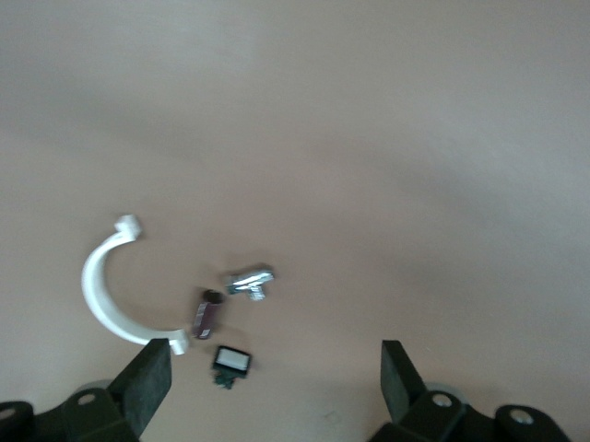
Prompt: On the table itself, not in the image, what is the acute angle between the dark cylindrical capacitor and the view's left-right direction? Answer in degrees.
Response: 69

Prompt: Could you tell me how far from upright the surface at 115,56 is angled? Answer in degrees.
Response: 90

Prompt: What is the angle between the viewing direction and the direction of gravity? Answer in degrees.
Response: 20

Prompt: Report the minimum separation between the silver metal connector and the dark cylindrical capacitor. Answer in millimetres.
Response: 17

